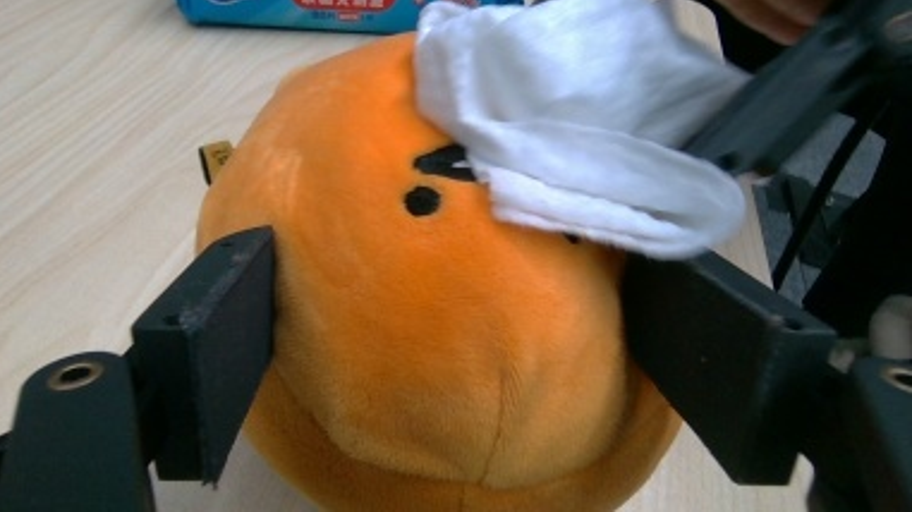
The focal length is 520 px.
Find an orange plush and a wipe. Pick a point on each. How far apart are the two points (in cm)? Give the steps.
Orange plush: pixel (456, 398), depth ≈ 8.2 cm
Wipe: pixel (570, 89), depth ≈ 8.6 cm
Offset across the image ≈ 5.4 cm
Depth offset = 8.6 − 8.2 = 0.4 cm
Total distance = √(offset across the image² + depth offset²) = √(5.4² + 0.4²) = 5.4 cm
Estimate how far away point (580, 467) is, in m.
0.08
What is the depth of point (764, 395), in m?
0.06
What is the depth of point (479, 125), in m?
0.09
